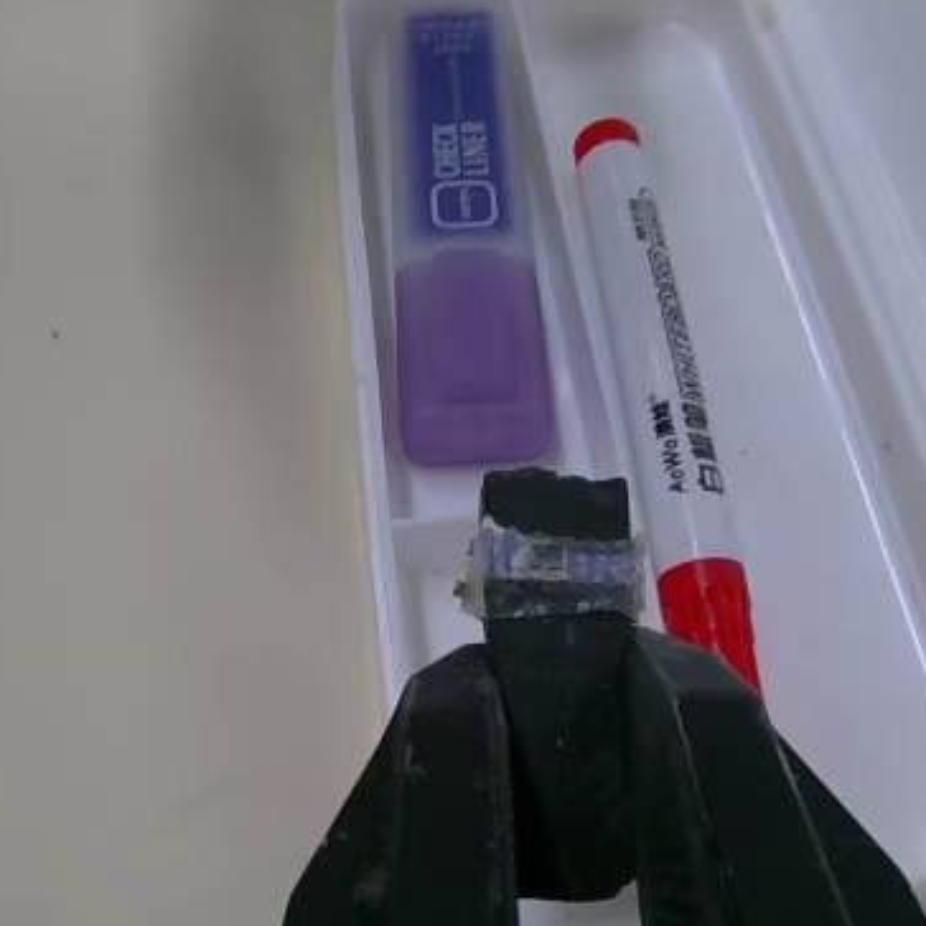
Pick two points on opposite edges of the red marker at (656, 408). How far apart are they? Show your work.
Real size ≈ 1.2 cm
Endpoints: (630, 414), (702, 399)
Size in the image = √((702 - 630)² + (414 - 399)²) = 74 px
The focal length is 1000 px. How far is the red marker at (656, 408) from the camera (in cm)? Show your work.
Distance from the camera = focal length · real size / size in the image = 1000 · 1.2 / 74 = 16.2 cm
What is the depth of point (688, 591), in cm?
15.3
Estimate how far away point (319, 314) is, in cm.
19.3
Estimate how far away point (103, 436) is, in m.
0.18
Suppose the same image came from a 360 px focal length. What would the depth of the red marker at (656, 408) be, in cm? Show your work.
Distance from the camera = focal length · real size / size in the image = 360 · 1.2 / 74 = 5.8 cm
